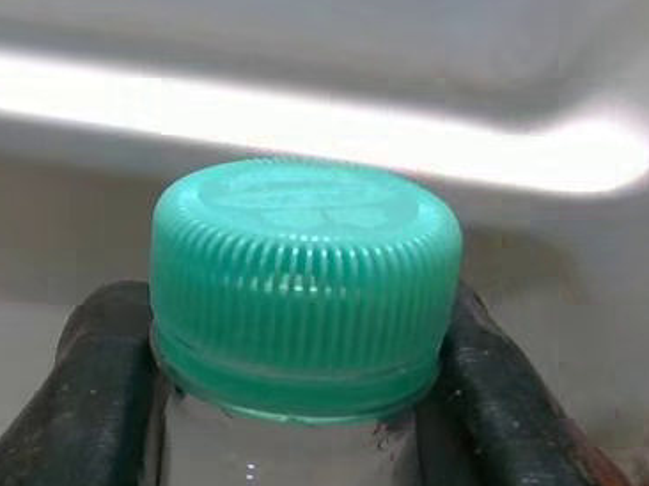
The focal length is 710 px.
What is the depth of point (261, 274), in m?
0.06
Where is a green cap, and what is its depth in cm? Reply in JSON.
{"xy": [307, 275], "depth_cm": 6.3}
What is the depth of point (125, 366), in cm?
7.1
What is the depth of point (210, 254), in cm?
6.6
